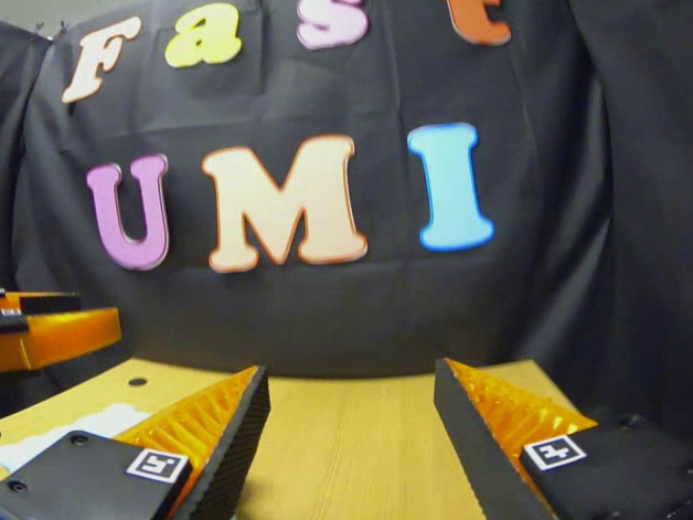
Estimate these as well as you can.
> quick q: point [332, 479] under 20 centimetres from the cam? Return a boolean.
false
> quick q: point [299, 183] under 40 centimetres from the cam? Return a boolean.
false
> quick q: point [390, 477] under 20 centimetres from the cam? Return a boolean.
false
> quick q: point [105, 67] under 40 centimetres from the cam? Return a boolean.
false
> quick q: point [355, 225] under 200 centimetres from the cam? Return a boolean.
true
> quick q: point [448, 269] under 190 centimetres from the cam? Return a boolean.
true
